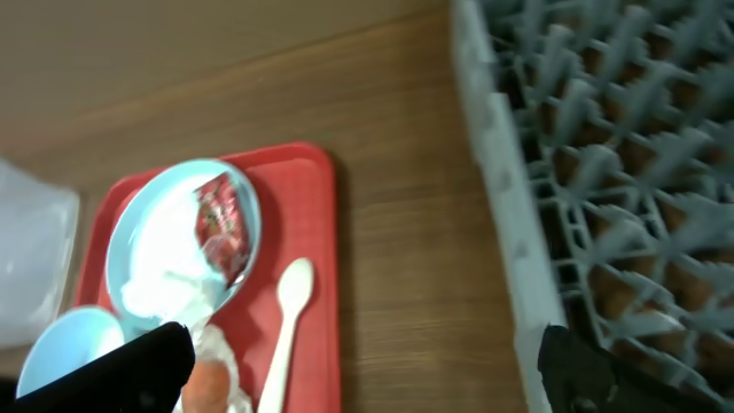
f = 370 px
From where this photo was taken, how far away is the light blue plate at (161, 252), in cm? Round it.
41 centimetres
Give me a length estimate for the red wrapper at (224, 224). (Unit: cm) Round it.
11 centimetres
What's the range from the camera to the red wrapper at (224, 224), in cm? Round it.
38 centimetres
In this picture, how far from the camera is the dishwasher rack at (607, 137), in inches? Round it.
12 inches
